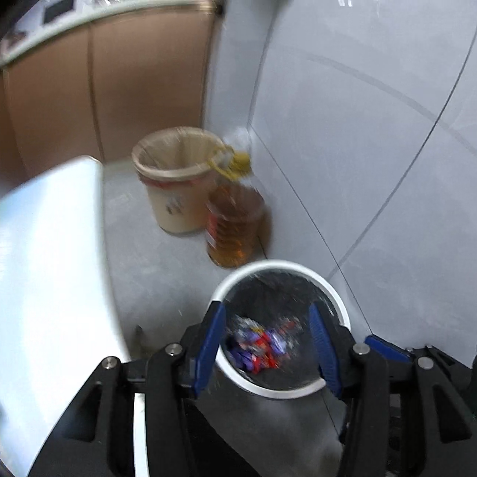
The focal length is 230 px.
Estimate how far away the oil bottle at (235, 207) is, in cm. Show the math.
Actual span ≈ 14.4 cm
Edges: (207, 207), (264, 208)
Apparent span = √((264 − 207)² + (208 − 207)²) = 57 px
Depth = focal length × actual span ÷ apparent span = 230 × 14.4 ÷ 57 = 58.1 cm
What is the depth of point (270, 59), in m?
0.482
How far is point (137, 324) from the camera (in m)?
0.524
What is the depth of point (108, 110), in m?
0.578
